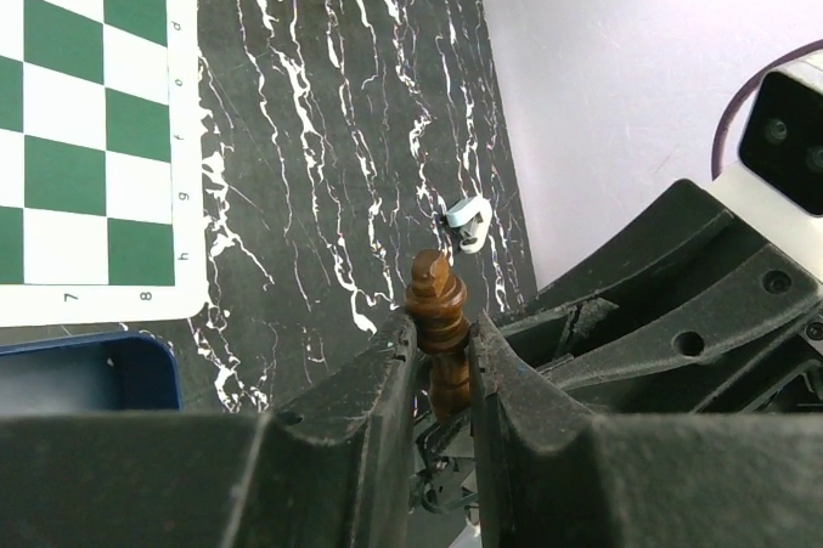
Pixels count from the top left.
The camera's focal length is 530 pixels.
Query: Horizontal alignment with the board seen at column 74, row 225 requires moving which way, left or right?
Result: left
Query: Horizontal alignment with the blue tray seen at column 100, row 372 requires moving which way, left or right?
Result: left
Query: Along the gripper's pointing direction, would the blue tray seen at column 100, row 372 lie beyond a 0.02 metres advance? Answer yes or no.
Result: yes
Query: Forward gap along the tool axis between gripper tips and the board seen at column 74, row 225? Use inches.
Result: ~4.1 inches
